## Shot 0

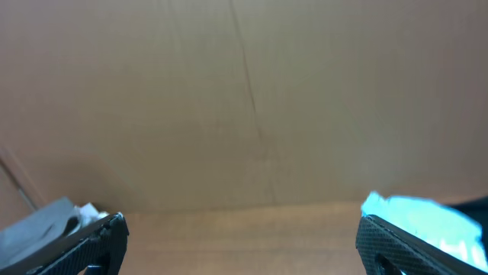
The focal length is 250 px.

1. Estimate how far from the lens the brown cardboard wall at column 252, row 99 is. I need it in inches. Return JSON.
{"result_in": 22.5}
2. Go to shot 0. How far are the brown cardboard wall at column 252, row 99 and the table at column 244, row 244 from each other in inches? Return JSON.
{"result_in": 12.9}
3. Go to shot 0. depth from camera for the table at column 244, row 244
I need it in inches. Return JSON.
{"result_in": 21.6}
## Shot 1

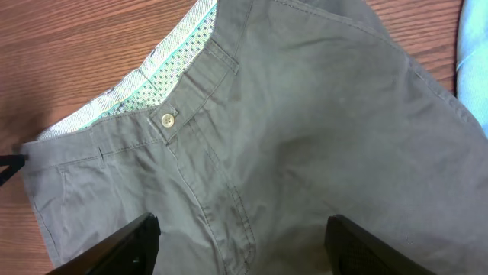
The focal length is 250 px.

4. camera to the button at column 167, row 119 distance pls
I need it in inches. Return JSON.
{"result_in": 10.7}
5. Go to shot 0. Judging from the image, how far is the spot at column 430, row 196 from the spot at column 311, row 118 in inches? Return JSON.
{"result_in": 13.1}
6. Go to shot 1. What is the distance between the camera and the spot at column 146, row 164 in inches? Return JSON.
{"result_in": 11.1}
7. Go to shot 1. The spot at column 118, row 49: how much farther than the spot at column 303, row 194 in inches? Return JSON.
{"result_in": 1.9}
